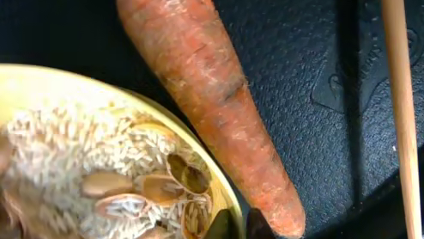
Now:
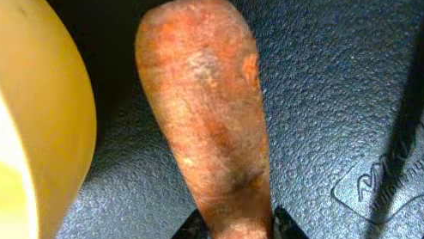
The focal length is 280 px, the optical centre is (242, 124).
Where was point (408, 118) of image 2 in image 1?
[347, 16]
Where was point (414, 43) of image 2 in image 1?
out of view
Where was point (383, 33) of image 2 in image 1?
out of view
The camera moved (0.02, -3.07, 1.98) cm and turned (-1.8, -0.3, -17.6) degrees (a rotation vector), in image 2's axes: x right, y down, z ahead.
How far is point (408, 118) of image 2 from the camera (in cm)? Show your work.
Match in image 1: (347, 16)
Lens distortion: small
Corrected for the turn = (347, 16) rotated by (1.8, 0.3, 17.6) degrees = (379, 43)
Parallax in y = 43 − 118 = -75 px
Pixels from centre = 43 − 124 = -81 px
Depth = (focal length × move down − pixels from centre × move ahead) / parallax = (280 × (-3.07) − (-81) × 1.98) / (-75) = (-859.6 − (-160.38)) / (-75) = -699.22 / (-75) = 9.3 cm
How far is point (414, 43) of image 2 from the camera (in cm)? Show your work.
Match in image 1: out of view, so can't triangulate
Estimated depth ≈ 8.6 cm
